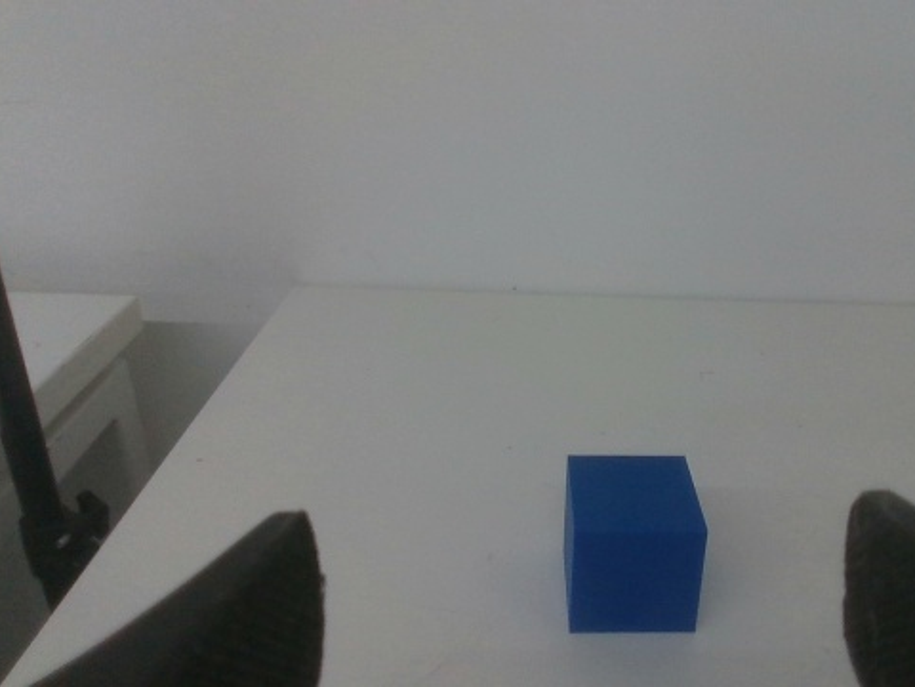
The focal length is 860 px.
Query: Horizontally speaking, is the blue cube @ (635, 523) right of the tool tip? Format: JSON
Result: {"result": true}
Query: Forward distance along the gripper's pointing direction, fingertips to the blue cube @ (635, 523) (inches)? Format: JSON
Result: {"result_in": 6.8}
